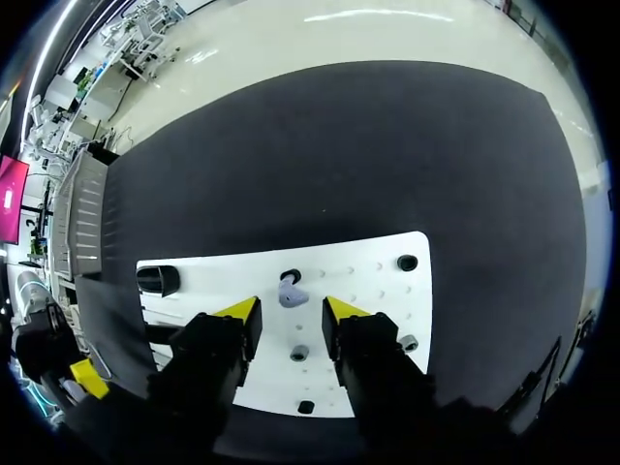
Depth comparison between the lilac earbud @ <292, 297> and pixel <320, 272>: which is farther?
Probably pixel <320, 272>.

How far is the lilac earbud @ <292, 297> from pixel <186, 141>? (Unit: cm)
Roughly 21.0 centimetres in a straight line.

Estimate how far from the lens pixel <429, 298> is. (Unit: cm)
11.8 centimetres.

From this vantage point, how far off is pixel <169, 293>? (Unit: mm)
Roughly 145 millimetres.

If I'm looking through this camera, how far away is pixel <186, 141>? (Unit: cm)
Roughly 20.1 centimetres from the viewpoint.

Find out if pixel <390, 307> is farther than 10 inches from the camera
No.

